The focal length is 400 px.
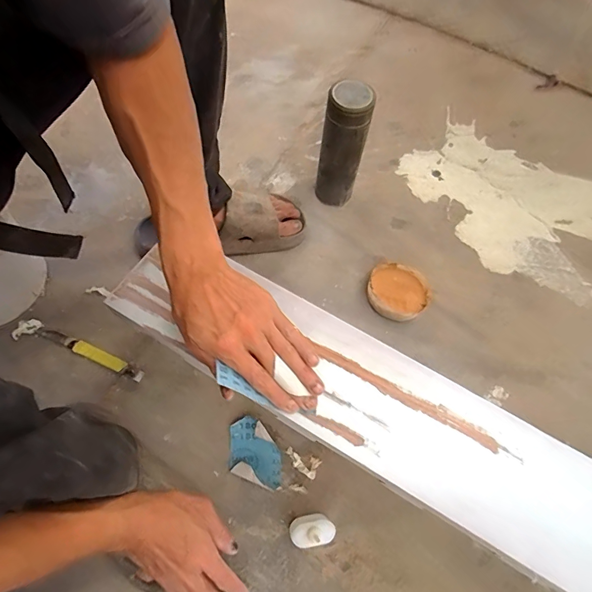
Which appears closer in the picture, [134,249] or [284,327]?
[284,327]

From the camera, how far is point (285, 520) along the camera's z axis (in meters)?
0.53

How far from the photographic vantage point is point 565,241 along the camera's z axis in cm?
72.4

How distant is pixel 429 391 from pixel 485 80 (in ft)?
2.70

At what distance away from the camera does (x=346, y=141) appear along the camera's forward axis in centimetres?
60.2

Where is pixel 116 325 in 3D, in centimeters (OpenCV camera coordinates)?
(-27.4, 4.5, 61.7)

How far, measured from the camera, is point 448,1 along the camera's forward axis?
1.06m

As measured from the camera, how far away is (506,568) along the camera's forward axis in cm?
51.2

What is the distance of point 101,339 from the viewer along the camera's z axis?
606mm

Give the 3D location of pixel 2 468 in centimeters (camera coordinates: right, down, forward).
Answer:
(-16.5, 9.7, 22.8)

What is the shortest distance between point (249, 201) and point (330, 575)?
1.762ft

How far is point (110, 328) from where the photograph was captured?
0.61 metres

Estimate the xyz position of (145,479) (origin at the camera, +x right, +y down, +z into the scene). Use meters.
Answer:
(-0.174, 0.212, 0.468)

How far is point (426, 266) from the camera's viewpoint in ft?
2.30

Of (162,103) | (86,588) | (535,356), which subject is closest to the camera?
(162,103)

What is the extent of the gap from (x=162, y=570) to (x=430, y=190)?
72.4cm

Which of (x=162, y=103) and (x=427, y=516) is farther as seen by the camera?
(x=427, y=516)

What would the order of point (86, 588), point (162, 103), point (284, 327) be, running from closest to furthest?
1. point (162, 103)
2. point (284, 327)
3. point (86, 588)

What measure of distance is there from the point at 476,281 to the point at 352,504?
407mm

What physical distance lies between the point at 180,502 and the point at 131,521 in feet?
0.20

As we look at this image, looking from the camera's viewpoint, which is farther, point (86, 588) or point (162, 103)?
point (86, 588)

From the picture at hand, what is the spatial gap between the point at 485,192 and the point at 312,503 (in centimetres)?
63.3

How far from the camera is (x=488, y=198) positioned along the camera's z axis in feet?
2.54
